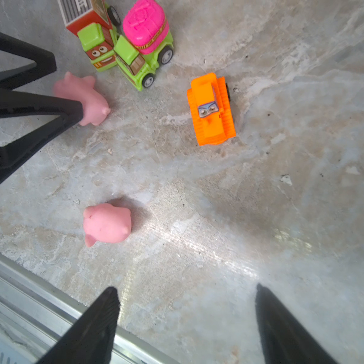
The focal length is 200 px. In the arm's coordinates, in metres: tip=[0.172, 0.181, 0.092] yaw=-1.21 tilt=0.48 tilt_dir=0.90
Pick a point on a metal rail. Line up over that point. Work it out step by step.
Metal rail: pixel (5, 284)
Where the gripper would land: (210, 239)
Offset right in the picture ≈ -0.244 m
Offset up in the picture ≈ -0.071 m
Picture right, in the arm's axes = (cos(yaw), sin(yaw)) = (cos(-1.21), sin(-1.21)) = (0.353, -0.936)
Picture up, in the arm's axes = (-sin(yaw), cos(yaw)) = (0.936, 0.353)
Move = offset right × picture right + offset up × picture up = -0.244 × (0.353, -0.936) + (-0.071) × (0.936, 0.353) = (-0.153, 0.203) m
Goal = tip + move = (0.172, 0.181) + (-0.153, 0.203) = (0.019, 0.384) m
Length of the move = √((-0.153)² + 0.203²) = 0.254 m
Lined up already (within 0.02 m)? 0.254 ≥ 0.02, so no
